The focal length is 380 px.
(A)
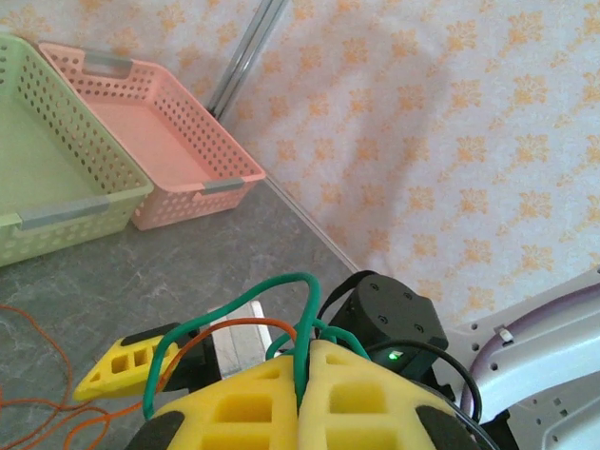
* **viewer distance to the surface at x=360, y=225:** 31 in.
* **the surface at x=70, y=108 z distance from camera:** 18 in.
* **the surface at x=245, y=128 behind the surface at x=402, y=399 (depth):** 32 in.
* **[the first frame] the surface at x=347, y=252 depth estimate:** 32 in.
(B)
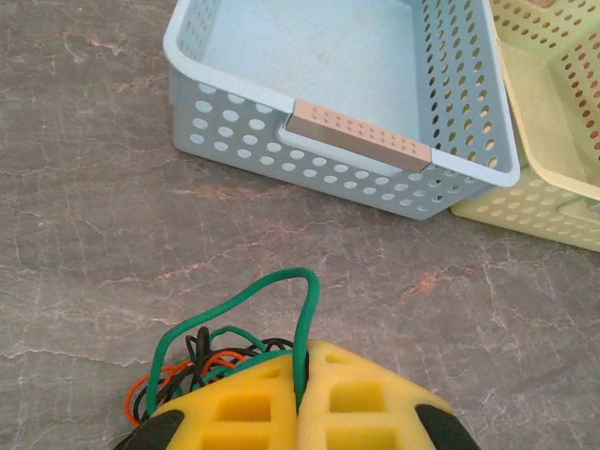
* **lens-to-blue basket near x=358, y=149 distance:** 8 in.
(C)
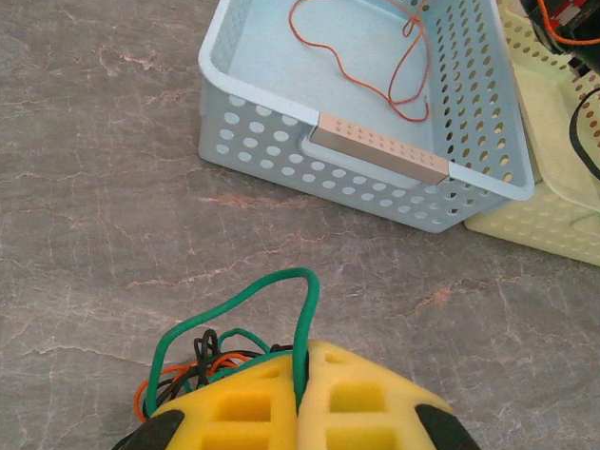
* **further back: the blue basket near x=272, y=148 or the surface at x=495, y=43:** The surface at x=495, y=43.
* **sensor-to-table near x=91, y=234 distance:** 8 in.
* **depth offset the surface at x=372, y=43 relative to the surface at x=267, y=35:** 2 in.
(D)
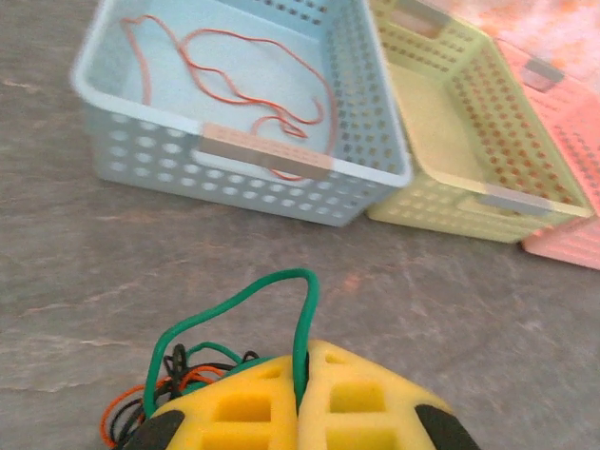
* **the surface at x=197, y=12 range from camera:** 15 in.
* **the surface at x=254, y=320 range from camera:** 10 in.
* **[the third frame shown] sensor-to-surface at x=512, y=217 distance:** 11 in.
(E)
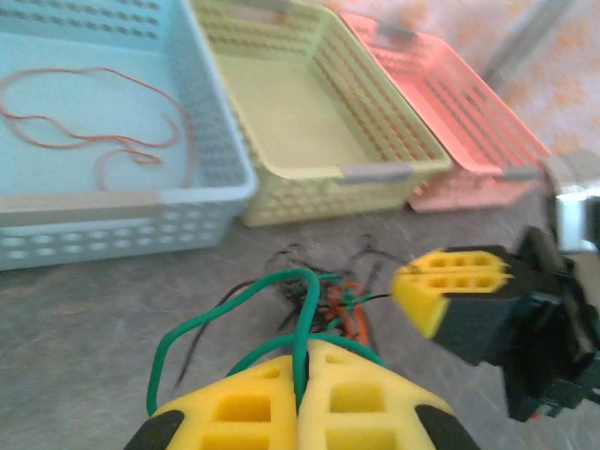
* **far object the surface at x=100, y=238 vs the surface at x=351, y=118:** The surface at x=351, y=118.
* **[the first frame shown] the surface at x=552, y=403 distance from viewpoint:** 14 in.
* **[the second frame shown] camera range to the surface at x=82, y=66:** 10 in.
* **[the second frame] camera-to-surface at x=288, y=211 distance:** 10 in.
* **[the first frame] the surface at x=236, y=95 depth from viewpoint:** 34 in.
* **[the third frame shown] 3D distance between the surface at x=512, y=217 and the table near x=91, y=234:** 11 in.
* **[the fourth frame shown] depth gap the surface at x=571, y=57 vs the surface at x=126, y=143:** 13 in.
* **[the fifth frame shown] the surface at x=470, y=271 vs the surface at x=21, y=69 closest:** The surface at x=470, y=271.
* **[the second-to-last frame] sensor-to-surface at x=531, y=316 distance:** 15 in.
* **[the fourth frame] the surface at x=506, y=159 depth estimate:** 17 in.
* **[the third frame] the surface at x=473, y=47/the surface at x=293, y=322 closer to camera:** The surface at x=293, y=322.
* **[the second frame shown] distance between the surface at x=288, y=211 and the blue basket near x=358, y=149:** 3 in.
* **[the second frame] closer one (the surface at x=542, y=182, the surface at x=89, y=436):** The surface at x=89, y=436.
